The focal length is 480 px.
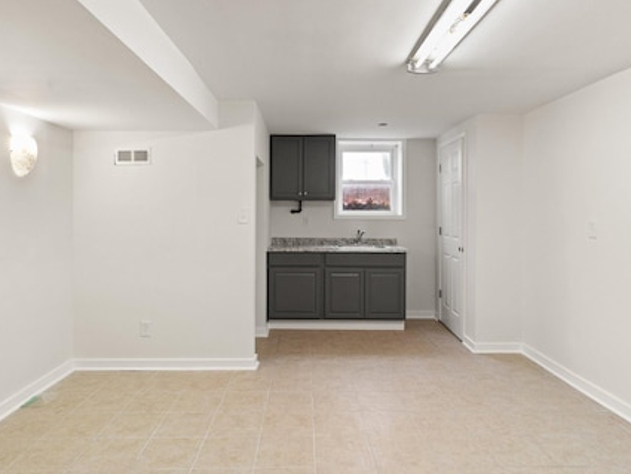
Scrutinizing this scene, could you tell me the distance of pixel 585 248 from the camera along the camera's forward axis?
145 inches

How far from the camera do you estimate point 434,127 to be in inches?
212

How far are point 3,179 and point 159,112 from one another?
3.68ft

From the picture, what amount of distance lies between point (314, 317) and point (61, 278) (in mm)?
2717

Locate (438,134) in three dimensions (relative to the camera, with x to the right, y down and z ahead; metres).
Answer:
(1.55, -1.29, 5.93)

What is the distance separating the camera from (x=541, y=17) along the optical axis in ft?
7.55

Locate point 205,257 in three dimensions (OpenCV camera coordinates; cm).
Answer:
(-96, 18, 426)

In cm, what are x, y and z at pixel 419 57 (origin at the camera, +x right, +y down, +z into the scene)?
(63, -109, 283)

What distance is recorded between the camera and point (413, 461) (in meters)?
2.72

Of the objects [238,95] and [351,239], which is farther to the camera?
[351,239]

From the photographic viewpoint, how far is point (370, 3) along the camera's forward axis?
2.19 m

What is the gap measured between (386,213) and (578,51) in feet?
12.4

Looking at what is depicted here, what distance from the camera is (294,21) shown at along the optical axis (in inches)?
94.4

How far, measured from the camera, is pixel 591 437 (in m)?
2.97

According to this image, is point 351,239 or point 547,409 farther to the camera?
point 351,239

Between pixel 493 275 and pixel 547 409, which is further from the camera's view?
pixel 493 275

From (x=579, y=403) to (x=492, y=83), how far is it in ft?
7.92

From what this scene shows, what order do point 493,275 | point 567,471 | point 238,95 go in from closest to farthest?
point 567,471 → point 238,95 → point 493,275

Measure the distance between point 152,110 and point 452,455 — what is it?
2.93 meters

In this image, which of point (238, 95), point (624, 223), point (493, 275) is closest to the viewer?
point (624, 223)

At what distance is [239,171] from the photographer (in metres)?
4.22

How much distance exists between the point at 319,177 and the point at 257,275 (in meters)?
1.46

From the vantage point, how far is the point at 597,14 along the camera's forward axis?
89.1 inches
